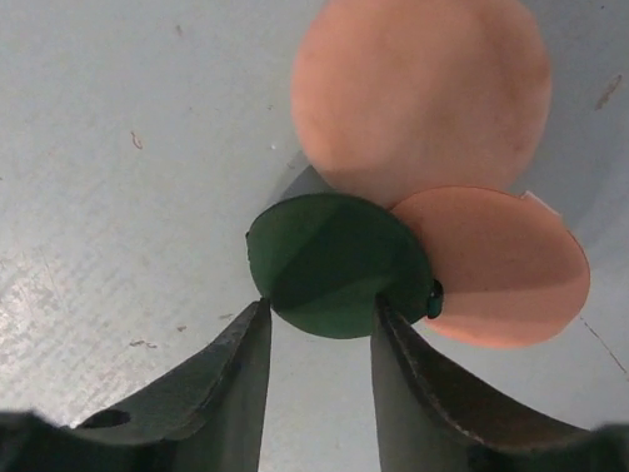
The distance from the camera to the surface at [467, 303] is 13.5 centimeters.
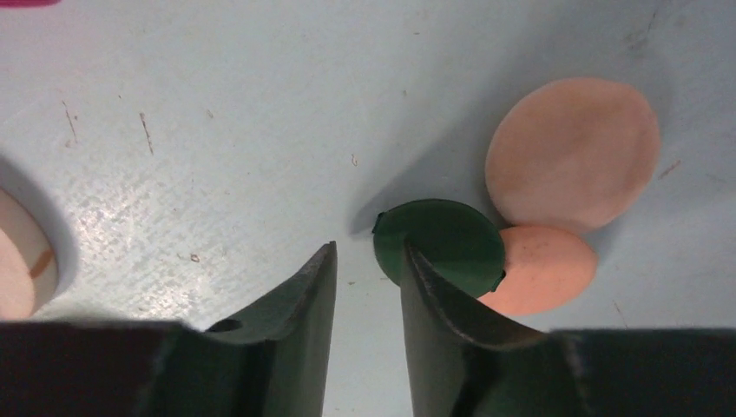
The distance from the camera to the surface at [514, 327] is 7.2 centimeters.
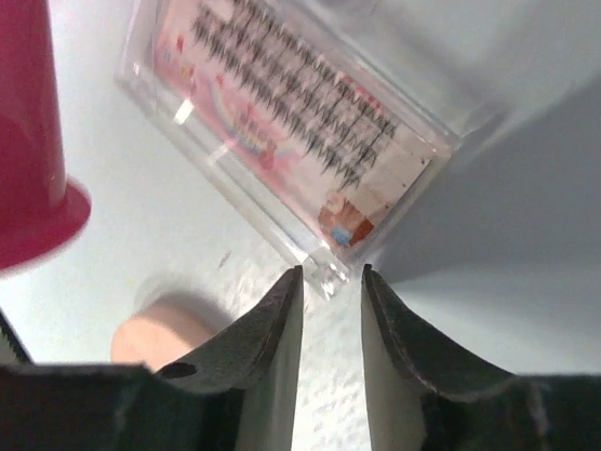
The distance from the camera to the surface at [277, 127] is 15.5 centimeters.
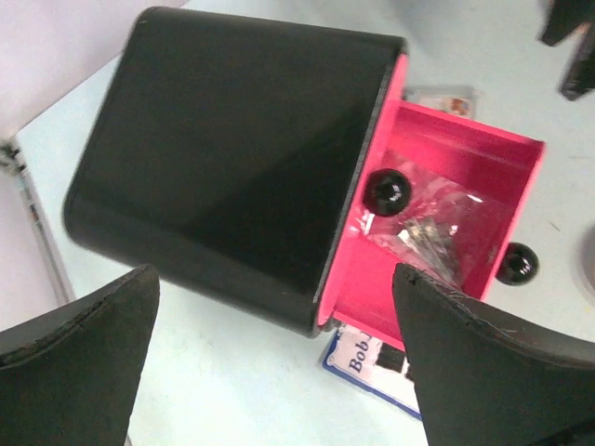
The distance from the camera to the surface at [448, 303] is 10.4 centimeters.
